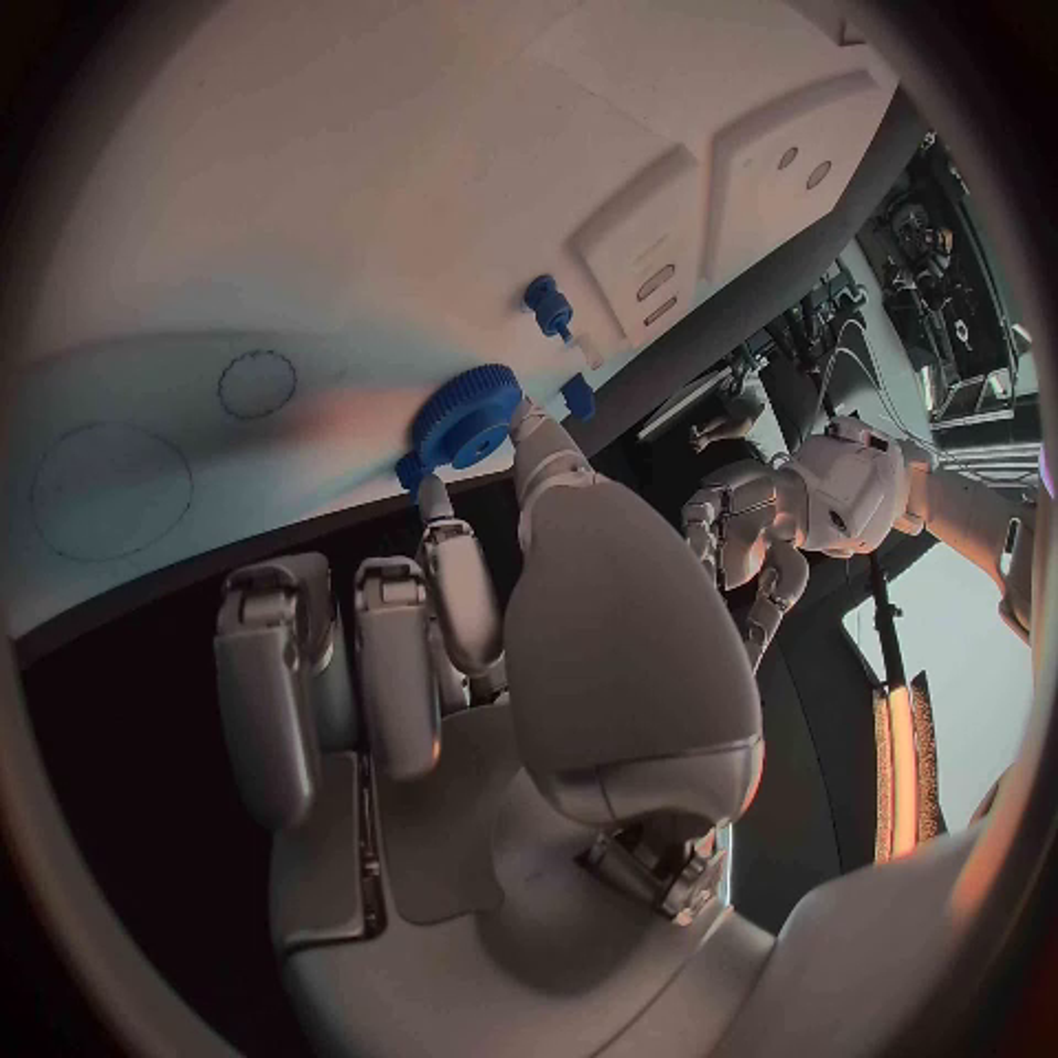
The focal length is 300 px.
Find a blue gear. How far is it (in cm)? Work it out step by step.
Position in the image: (468, 417)
Opposite edges: (402, 483), (512, 373)
Size in the image = √((512 - 402)² + (483 - 373)²) = 156 px
Actual size ≈ 7.5 cm
Depth = focal length × actual size / size in the image = 300 × 7.5 / 156 = 14.4 cm
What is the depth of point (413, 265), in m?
0.062
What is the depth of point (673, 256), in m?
0.105
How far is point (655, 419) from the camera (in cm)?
144.3
